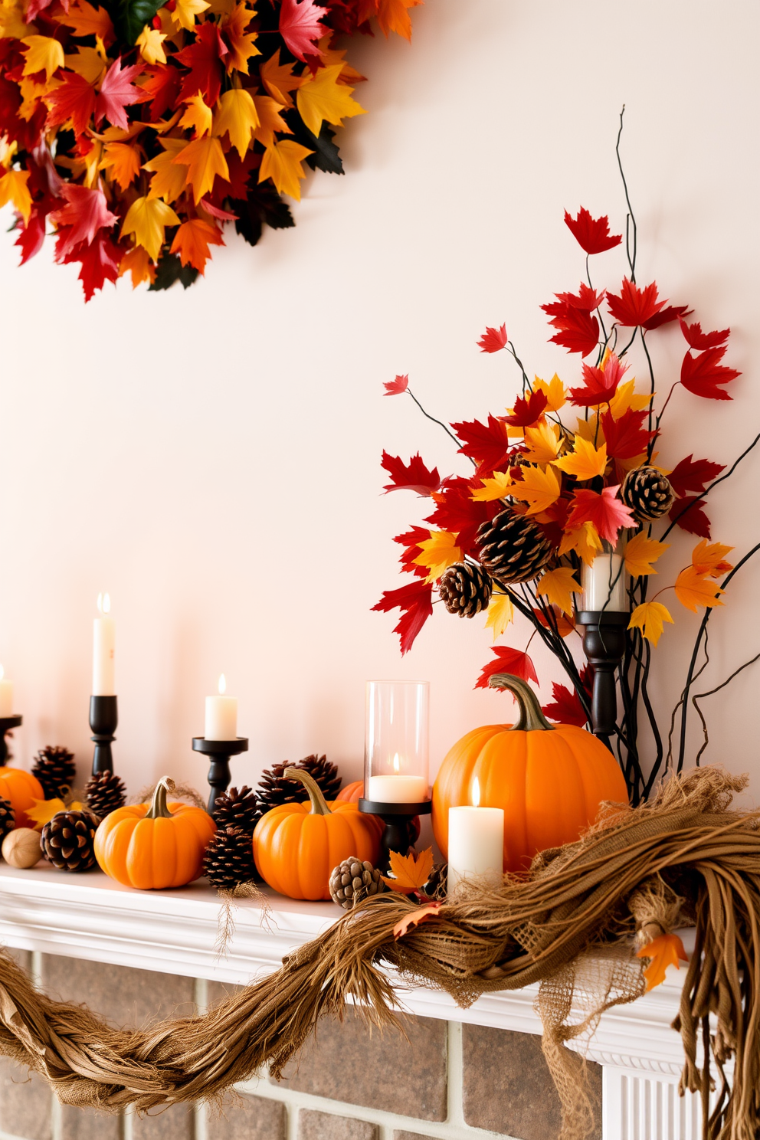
Along the camera's viewing axis, the black metal candle holder seen at (604, 665) is 5.2 feet out.
Between the white pillar candle seen at (475, 843) and point (473, 93), the one more in the foreground is the white pillar candle seen at (475, 843).
The estimated depth of point (161, 557) from the camera is 6.7 feet.
Relative to the camera, the orange pumpkin seen at (529, 779) sits at a depth of 4.9 feet.
The segment joining the white pillar candle seen at (475, 843) and point (620, 458) has a length of 1.7 feet.
